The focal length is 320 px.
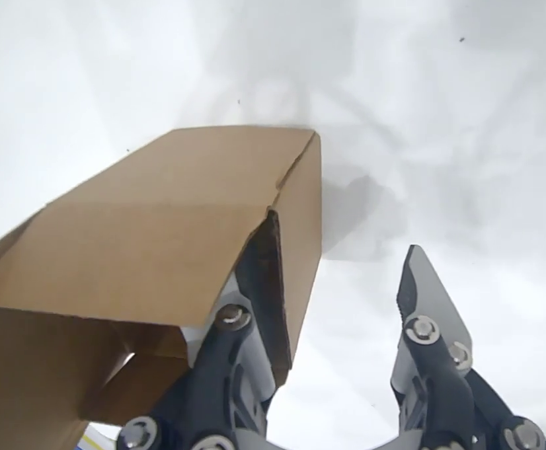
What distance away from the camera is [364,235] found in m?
0.182

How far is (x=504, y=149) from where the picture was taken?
137mm

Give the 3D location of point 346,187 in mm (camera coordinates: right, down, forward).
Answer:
(40, -21, 169)

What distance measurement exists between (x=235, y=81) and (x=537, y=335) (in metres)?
0.252

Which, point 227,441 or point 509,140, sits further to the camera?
point 509,140

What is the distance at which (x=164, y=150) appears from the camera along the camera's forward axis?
14.8cm

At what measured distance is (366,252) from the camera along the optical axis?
0.617 feet

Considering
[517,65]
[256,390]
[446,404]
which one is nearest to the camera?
[446,404]

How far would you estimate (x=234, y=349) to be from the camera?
0.273 ft

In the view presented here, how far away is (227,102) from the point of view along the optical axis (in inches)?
6.42

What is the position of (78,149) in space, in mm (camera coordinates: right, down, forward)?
(-111, -43, 203)

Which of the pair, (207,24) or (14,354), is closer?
(14,354)

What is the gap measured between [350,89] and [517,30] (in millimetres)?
71

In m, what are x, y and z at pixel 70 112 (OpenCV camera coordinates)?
(-0.109, -0.060, 0.191)

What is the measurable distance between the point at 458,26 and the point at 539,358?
0.776 ft

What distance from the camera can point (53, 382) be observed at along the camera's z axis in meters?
0.120

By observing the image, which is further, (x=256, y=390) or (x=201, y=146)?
(x=201, y=146)

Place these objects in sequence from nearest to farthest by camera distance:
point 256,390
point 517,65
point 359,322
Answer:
point 256,390, point 517,65, point 359,322

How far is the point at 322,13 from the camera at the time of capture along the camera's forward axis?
0.433 ft

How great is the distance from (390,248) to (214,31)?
0.141 meters

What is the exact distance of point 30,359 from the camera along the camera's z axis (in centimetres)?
11.2

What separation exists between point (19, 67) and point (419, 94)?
7.98 inches

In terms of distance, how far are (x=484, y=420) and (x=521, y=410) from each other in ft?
0.913
